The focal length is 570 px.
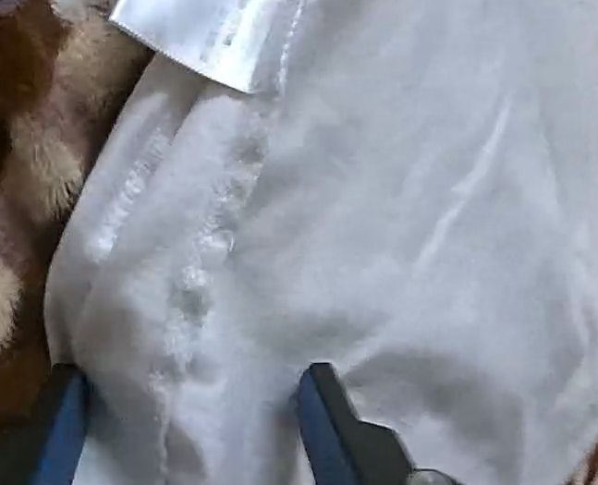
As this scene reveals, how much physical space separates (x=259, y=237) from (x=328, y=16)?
57mm

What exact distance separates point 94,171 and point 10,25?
3.7 cm

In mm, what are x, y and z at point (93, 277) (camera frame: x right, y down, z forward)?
(-40, 7, 107)

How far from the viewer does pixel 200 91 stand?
0.116 m

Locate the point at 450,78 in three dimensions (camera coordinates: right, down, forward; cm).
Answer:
(4.8, -4.9, 16.4)

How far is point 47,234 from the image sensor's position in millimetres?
110

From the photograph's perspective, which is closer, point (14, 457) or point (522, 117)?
point (14, 457)

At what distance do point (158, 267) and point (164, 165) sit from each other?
0.021 meters

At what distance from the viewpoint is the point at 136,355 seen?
0.104m

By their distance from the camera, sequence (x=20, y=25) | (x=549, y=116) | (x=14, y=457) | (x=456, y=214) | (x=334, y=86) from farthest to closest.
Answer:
(x=549, y=116)
(x=456, y=214)
(x=334, y=86)
(x=20, y=25)
(x=14, y=457)

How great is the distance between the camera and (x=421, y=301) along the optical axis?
15.0 cm

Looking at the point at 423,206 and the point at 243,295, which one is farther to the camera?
the point at 423,206

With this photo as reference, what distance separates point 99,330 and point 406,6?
0.396 ft

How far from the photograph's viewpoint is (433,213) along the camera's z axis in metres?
0.156

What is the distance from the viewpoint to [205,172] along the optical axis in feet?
0.370

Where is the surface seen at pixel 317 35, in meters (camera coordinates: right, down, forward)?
(0.006, -0.049, 0.129)

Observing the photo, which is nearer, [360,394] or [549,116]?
[360,394]

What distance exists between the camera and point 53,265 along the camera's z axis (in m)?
0.107

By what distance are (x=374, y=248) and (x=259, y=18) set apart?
62mm

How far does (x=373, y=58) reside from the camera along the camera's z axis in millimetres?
144

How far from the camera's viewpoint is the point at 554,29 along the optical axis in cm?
20.7

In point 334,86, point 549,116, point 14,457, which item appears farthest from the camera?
point 549,116

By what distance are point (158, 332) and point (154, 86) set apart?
5.1 centimetres
